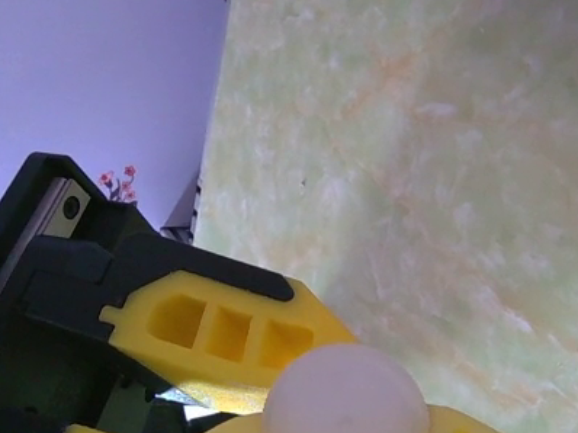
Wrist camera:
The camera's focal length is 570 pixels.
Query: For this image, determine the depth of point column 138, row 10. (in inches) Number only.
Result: 23.7
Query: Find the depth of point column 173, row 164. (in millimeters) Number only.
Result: 694
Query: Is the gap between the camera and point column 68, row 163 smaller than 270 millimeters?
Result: yes
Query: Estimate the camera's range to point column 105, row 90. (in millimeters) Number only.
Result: 620
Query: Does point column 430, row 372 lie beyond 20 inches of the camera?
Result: no
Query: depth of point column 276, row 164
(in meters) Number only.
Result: 0.471
